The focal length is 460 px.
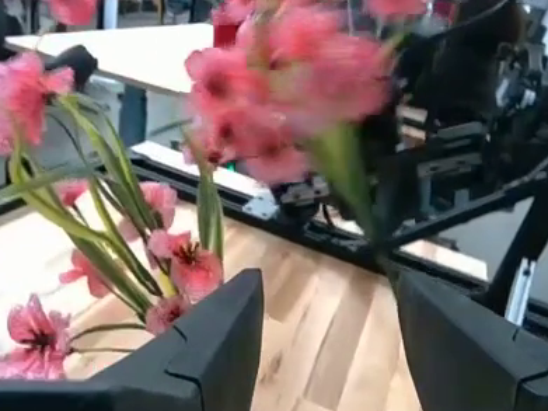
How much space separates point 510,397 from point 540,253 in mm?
680

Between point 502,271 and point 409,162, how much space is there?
415 millimetres

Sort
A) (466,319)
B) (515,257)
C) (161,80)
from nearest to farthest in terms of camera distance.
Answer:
1. (466,319)
2. (515,257)
3. (161,80)

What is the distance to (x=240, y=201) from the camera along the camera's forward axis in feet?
2.840

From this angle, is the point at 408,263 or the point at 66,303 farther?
the point at 408,263

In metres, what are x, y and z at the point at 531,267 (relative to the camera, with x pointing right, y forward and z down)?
(0.381, 0.648, 0.091)

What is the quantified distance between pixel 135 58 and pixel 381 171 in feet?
5.598

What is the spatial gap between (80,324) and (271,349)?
0.225 meters

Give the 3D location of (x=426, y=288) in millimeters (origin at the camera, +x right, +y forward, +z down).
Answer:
(31, 91, 17)

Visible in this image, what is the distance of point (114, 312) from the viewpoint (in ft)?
1.831

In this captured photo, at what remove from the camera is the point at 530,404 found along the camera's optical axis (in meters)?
0.056

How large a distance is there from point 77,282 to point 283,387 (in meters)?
0.296

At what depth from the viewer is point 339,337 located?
1.981 feet

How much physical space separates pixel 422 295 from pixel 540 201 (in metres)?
0.629

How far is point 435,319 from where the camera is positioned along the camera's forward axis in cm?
8.3

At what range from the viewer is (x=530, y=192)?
0.619 meters

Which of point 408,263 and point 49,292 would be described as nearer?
point 49,292

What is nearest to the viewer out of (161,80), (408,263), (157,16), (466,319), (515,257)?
(466,319)

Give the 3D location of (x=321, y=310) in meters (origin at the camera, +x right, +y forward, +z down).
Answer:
(0.069, 0.646, 0.151)

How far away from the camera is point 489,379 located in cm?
6.5

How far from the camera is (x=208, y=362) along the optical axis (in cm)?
6.2

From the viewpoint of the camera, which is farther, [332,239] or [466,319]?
[332,239]

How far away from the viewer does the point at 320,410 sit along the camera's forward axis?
490 millimetres
